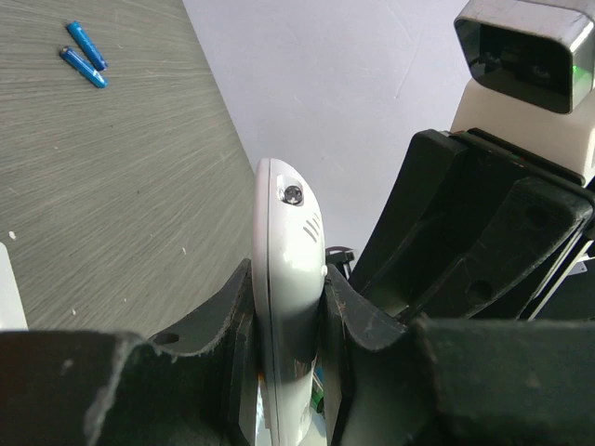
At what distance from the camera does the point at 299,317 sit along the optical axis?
0.104 metres

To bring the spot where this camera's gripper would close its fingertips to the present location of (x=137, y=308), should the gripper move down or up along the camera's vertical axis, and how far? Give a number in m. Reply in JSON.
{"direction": "down", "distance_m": 0.051}

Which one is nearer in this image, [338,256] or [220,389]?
[220,389]

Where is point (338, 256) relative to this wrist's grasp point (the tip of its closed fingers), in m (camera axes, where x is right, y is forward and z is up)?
(0.055, 0.322, -0.023)

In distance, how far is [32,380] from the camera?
0.031 m

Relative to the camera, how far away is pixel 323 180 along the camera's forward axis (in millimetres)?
752

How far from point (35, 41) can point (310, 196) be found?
301 millimetres

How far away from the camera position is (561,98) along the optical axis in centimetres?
12.1

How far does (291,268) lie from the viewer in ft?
0.320

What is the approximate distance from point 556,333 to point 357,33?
70.6 cm

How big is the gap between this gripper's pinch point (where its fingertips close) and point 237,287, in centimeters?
4.1

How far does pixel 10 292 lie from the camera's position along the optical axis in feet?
0.666

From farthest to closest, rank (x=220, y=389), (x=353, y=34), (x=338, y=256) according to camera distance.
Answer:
1. (x=353, y=34)
2. (x=338, y=256)
3. (x=220, y=389)

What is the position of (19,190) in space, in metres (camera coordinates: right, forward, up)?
(-0.179, 0.231, 0.022)

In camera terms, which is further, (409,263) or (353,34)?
(353,34)

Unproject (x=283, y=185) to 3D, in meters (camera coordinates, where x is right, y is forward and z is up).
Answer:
(-0.005, 0.108, 0.012)

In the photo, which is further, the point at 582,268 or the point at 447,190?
the point at 582,268

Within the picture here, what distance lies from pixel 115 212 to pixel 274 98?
462 millimetres

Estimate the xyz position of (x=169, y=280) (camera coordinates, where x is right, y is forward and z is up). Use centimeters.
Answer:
(-12.6, 35.6, -5.4)

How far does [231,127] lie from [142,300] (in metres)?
0.445

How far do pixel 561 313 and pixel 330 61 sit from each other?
2.629 ft

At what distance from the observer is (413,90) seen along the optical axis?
0.673m

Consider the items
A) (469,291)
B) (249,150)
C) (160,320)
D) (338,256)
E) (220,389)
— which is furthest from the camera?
(249,150)

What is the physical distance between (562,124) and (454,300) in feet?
0.245

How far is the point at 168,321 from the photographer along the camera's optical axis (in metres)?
0.335

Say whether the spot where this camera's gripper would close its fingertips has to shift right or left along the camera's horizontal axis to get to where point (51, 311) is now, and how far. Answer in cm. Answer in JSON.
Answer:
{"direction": "left", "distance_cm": 15.2}

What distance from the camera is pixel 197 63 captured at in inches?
23.77
